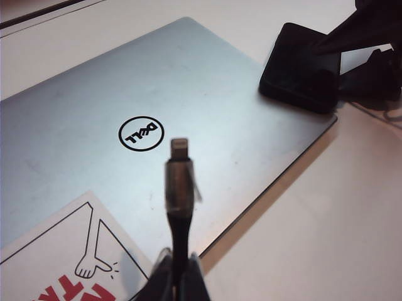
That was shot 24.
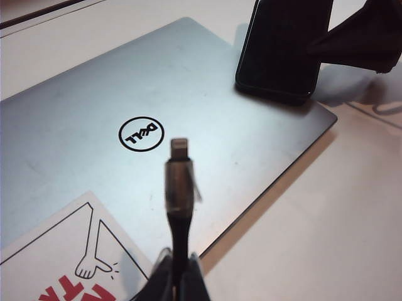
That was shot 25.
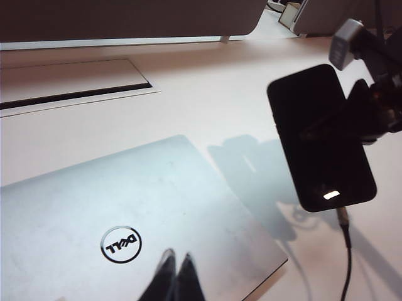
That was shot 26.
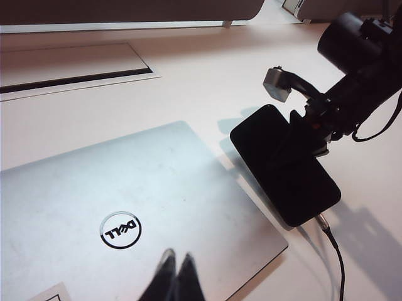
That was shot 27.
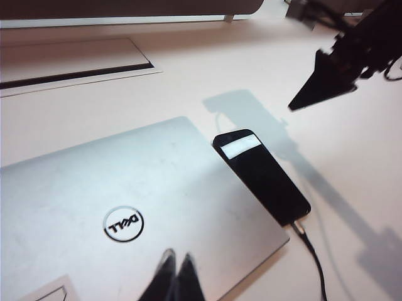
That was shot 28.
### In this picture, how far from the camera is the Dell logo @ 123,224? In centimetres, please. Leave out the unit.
29.1

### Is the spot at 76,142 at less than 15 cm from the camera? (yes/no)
No.

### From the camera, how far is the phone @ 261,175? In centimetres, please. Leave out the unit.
41.0

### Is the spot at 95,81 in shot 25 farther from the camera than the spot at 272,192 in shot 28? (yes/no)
No.

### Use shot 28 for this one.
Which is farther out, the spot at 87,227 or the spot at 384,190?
spot at 384,190

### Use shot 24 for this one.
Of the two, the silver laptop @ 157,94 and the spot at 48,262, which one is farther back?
silver laptop @ 157,94

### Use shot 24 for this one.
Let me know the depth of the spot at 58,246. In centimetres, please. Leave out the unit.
19.7

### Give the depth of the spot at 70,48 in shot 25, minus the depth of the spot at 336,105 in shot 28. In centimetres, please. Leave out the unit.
-29.7

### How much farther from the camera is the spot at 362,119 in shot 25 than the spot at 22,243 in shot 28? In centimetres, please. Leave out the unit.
6.7

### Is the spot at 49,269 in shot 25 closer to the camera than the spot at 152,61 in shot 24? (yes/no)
Yes.

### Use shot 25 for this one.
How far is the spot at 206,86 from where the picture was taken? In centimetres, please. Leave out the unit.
30.0

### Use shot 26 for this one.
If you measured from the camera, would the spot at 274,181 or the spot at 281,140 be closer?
spot at 281,140

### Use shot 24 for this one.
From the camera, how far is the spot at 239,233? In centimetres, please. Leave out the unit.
23.3

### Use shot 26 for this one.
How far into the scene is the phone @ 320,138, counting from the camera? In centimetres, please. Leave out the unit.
32.1

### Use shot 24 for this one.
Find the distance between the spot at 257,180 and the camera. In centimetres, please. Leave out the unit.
24.1

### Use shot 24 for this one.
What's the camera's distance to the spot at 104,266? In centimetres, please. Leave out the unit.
19.2

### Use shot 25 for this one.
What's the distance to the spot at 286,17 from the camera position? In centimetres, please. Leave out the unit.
31.7

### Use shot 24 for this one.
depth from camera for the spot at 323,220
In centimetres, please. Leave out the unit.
24.6

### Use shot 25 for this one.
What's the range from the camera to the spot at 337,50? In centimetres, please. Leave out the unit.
28.3

